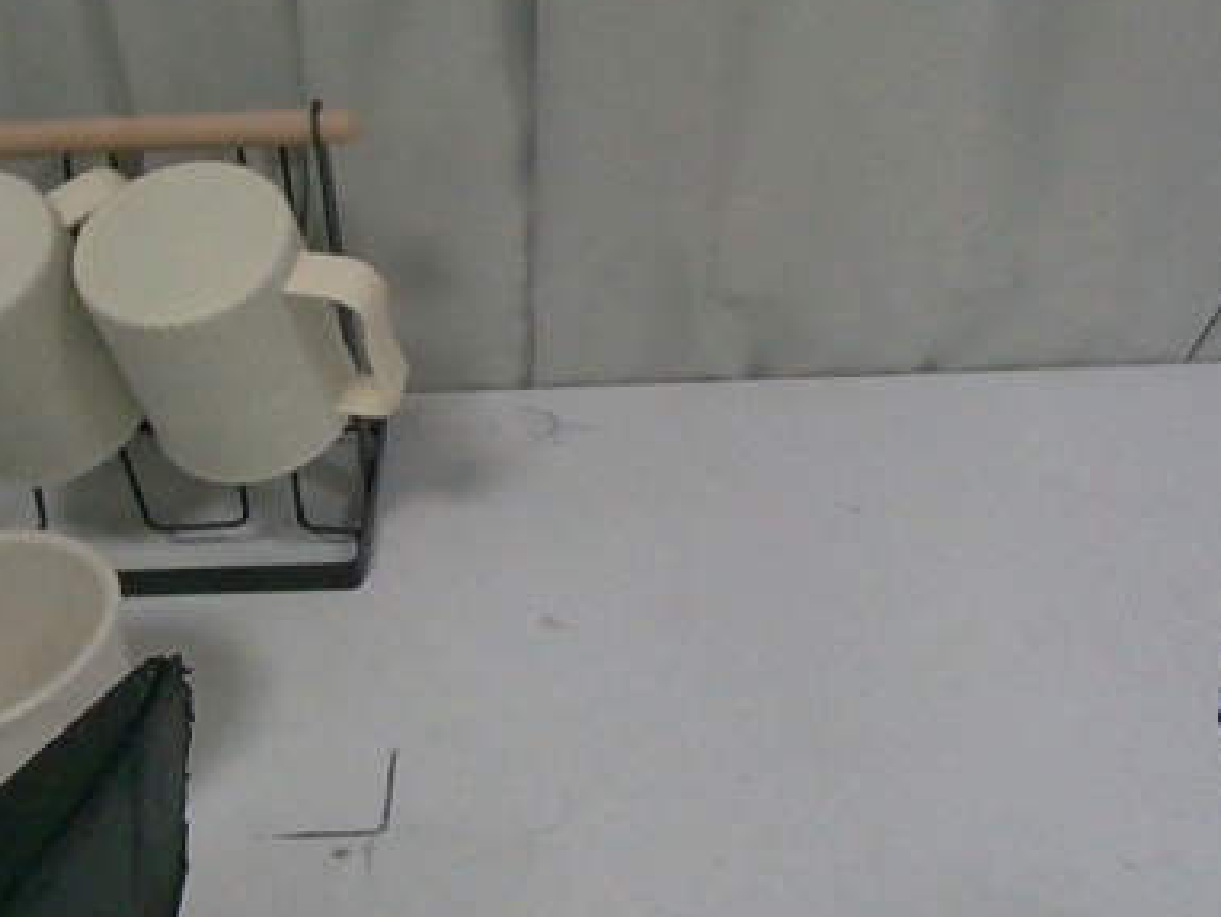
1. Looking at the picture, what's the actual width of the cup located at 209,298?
8.4 centimeters.
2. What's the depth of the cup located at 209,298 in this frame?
41.1 centimeters.
